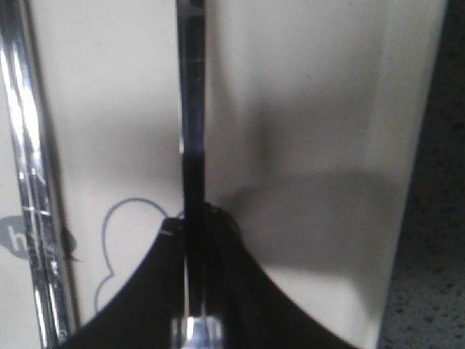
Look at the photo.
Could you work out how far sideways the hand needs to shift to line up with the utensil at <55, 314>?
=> It's 5.2 cm left.
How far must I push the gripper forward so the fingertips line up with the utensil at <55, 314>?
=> I'd say 2.5 cm.
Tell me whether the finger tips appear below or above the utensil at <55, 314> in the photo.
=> The finger tips appear above the utensil at <55, 314> in the photo.
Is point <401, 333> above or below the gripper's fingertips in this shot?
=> In the shot, point <401, 333> is below the gripper's fingertips.
